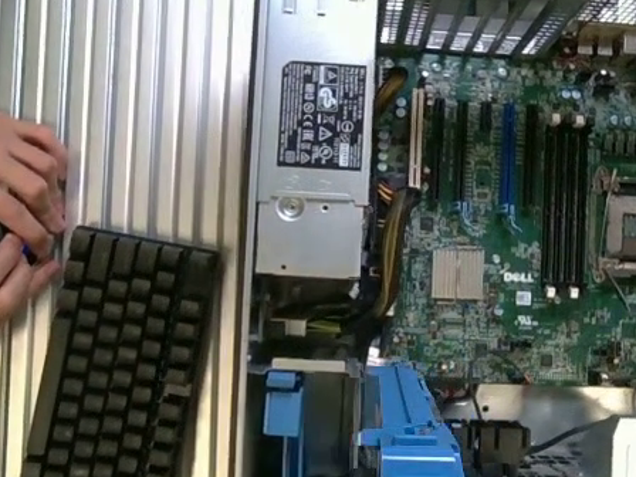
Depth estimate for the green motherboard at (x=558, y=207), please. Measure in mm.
Around 478mm
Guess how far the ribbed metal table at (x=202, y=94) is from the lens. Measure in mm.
Around 526mm
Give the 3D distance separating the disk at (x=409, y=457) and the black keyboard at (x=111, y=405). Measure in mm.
Around 415mm
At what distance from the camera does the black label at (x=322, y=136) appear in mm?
Around 343mm
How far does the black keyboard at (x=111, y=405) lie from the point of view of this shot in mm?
Around 469mm
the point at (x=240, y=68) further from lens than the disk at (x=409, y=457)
Yes
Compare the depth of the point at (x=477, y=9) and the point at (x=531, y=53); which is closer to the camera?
The point at (x=477, y=9)
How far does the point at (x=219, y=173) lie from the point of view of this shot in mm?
Around 520mm
